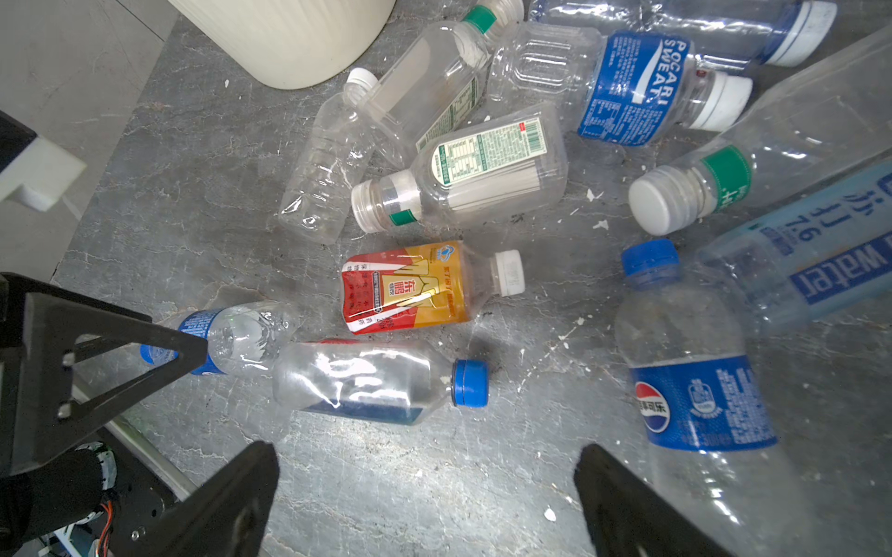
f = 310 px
Seen in the photo, is the orange-red bottle at (405, 288) positioned left or right of the Pocari Sweat bottle at (628, 87)?
left

what side of the green-label bottle at (463, 177) is the gripper on, horizontally speaking, in this image?
left

Is it true that advancing the gripper 9 cm would make its fingertips overshoot the Pocari Sweat bottle at (628, 87)?
nope

Considering only the vertical axis of the image, is the green-label bottle at (463, 177) down or up from the orange-red bottle at (405, 288)?
up

The green-label bottle at (463, 177) stays where it is. Does the Pocari Sweat bottle at (628, 87) need to move up or down in the image to get there?
down

